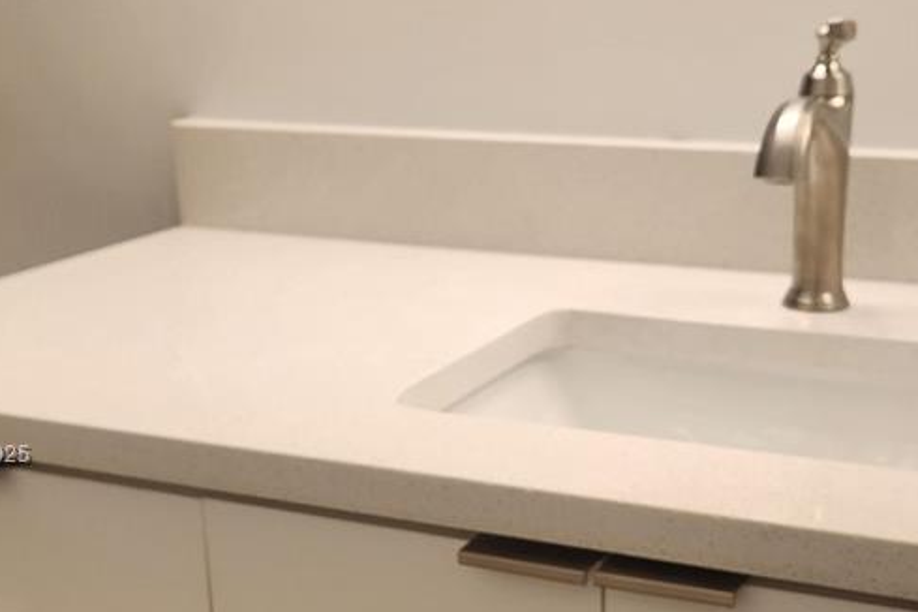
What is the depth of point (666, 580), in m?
0.780
